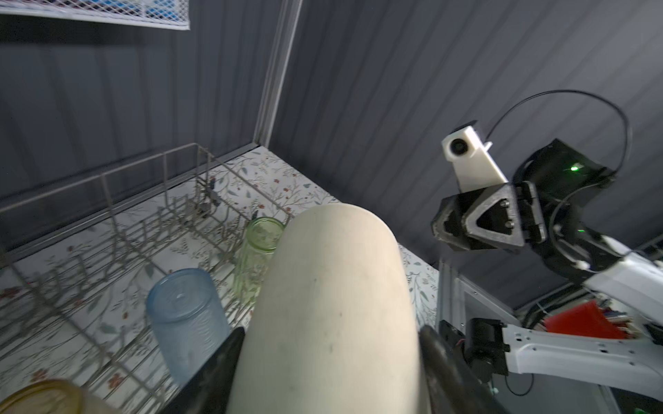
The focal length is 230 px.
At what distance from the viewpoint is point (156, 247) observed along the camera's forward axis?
0.441m

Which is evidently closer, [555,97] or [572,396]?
[555,97]

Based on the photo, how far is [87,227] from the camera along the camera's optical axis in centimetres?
41.9

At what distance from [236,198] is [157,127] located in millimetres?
211

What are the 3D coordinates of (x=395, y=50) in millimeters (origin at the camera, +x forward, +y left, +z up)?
(555, -154, 349)

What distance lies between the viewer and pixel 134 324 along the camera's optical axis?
35.5cm

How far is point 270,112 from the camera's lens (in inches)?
29.91

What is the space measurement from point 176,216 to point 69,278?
17.4cm

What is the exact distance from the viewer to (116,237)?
1.385 feet

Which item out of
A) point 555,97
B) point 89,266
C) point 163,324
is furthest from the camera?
point 555,97

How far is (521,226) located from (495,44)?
0.427m

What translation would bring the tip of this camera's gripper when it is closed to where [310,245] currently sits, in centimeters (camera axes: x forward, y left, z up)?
(0.9, 0.9, 3.4)

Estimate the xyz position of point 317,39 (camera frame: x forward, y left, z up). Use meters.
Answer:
(0.615, 0.037, 0.416)

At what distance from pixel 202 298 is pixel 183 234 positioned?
27.9 cm

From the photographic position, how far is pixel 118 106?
39.1cm

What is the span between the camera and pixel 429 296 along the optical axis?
0.644 meters

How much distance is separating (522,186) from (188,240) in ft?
1.830

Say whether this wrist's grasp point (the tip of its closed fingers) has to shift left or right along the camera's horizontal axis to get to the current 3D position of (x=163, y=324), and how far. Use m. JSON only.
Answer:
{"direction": "left", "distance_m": 0.166}

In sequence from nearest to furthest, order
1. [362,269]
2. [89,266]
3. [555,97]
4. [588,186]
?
1. [362,269]
2. [588,186]
3. [89,266]
4. [555,97]

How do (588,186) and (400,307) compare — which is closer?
(400,307)

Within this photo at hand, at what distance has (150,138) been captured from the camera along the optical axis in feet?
1.551

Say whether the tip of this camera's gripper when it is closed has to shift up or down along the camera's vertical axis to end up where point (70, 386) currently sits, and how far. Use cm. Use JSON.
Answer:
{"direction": "down", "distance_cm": 8.2}

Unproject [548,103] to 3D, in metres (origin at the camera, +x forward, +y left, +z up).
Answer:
(0.487, -0.457, 0.203)

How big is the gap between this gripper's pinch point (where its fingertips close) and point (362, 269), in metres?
0.030

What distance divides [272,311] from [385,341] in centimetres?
4.0

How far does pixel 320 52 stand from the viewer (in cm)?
62.8
